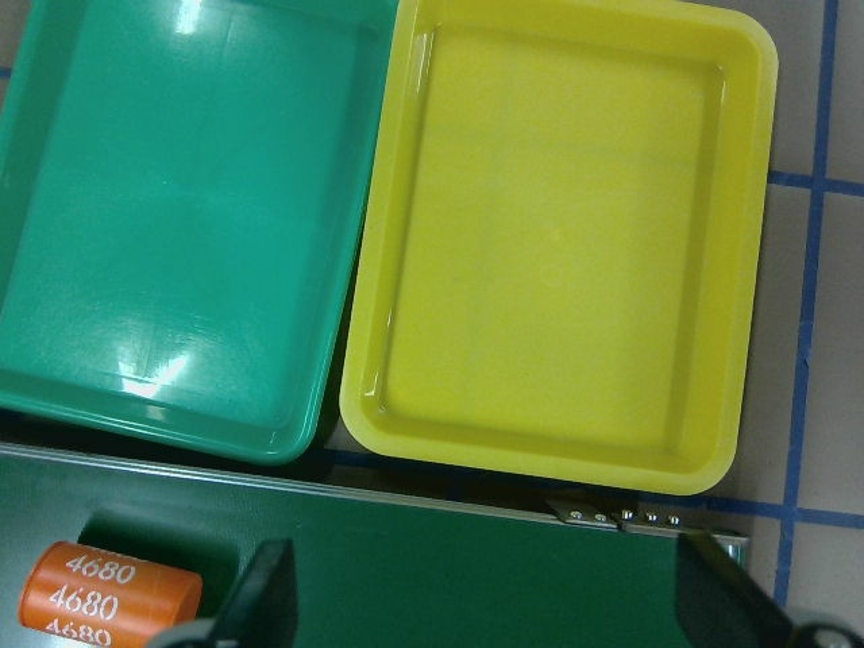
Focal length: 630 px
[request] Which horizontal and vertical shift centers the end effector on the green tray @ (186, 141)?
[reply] left by 18.8 centimeters; up by 15.5 centimeters
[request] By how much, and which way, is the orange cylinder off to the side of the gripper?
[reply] left by 19.6 centimeters
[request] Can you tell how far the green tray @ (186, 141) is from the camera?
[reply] 44.3 centimeters
